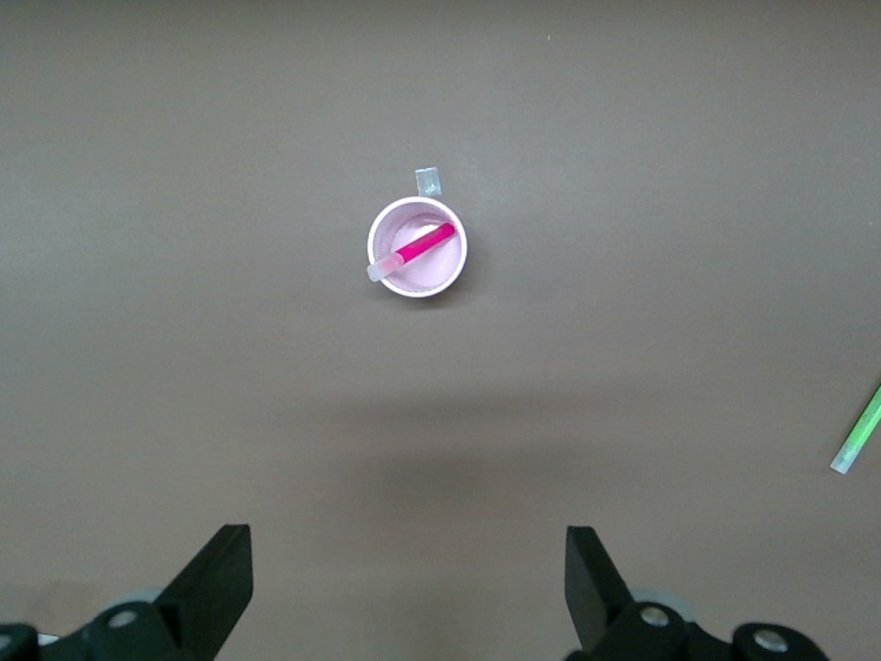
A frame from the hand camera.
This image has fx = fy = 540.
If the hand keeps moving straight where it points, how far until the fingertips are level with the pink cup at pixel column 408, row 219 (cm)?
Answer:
40.1 cm
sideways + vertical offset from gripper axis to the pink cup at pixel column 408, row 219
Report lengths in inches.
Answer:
Left: 1.1 in, up: 5.8 in
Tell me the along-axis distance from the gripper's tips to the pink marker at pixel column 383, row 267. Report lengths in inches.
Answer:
12.9 in
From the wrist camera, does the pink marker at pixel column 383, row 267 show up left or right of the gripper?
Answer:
Left
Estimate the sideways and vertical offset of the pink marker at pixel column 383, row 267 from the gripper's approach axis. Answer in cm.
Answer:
Left: 4.6 cm, up: 9.6 cm
